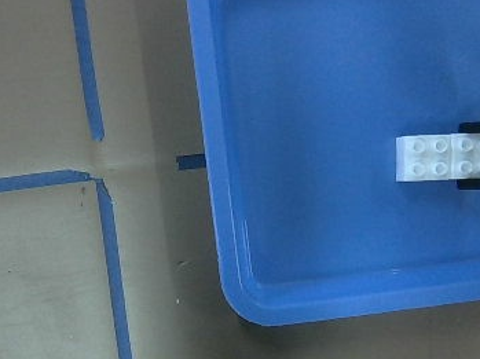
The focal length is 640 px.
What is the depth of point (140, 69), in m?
0.459
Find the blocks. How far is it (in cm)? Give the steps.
Position in the image: (442, 158)
Edges: (445, 135), (447, 181)
Apparent size = √((447 − 445)² + (181 − 135)²) = 46 px
True size ≈ 3.2 cm
Distance from the camera = focal length × true size ÷ apparent size = 640 × 3.2 ÷ 46 = 44.5 cm
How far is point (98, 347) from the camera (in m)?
0.486
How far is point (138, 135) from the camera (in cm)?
46.5
